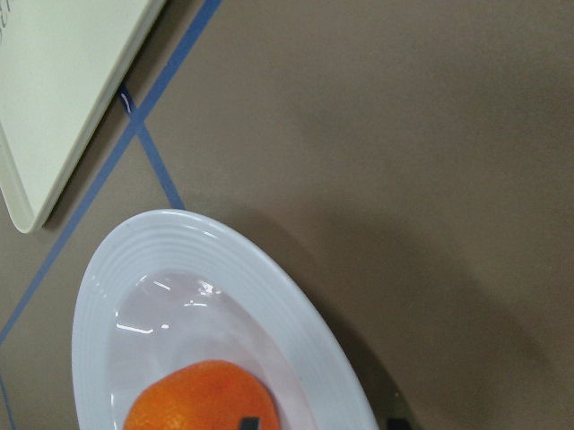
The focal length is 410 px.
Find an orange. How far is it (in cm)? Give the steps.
Pixel: (206, 396)
Edges: (140, 395), (269, 395)
Size in pixels = 269 - 140 = 129 px
Real size ~ 5.5 cm
Distance = focal length * real size / size in pixels = 410 * 5.5 / 129 = 17.5 cm
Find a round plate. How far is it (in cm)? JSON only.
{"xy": [178, 293], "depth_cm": 20.9}
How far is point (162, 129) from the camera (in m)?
0.243
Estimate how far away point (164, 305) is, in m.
0.217
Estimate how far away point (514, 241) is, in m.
0.134
